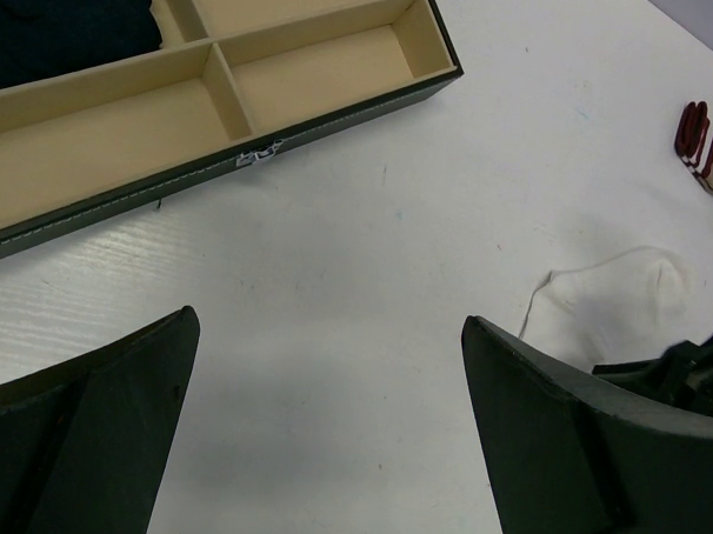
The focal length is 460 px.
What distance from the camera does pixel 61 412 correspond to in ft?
0.257

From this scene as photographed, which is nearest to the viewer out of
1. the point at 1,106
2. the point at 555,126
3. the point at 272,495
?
the point at 1,106

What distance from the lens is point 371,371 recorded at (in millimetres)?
343

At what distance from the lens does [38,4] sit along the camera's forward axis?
221 mm

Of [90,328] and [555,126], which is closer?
[90,328]

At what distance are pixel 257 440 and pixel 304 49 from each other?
0.274 metres

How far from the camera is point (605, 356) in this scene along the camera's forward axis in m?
0.458

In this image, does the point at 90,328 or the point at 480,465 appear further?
the point at 480,465

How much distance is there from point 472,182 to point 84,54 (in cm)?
29.3

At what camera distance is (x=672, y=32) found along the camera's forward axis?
1.786 feet

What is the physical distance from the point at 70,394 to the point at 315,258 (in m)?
0.251

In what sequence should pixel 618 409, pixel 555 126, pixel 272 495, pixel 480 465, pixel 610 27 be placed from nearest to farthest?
pixel 618 409 < pixel 272 495 < pixel 480 465 < pixel 555 126 < pixel 610 27

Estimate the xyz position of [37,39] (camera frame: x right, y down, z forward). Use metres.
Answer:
(-0.157, -0.112, 0.221)

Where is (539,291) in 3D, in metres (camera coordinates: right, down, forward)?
(0.167, 0.022, 0.423)

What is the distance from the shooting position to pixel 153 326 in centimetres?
12.5

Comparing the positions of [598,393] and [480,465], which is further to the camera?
[480,465]

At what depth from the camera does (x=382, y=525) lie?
340 millimetres

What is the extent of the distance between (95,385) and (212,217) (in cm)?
22.2

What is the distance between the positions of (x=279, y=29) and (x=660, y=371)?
329 millimetres

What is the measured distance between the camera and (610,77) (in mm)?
489

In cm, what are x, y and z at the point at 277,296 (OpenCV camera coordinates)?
(-5.4, 2.1, 31.5)

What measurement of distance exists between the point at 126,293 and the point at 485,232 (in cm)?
28.3

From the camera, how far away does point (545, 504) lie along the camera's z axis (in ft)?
0.287
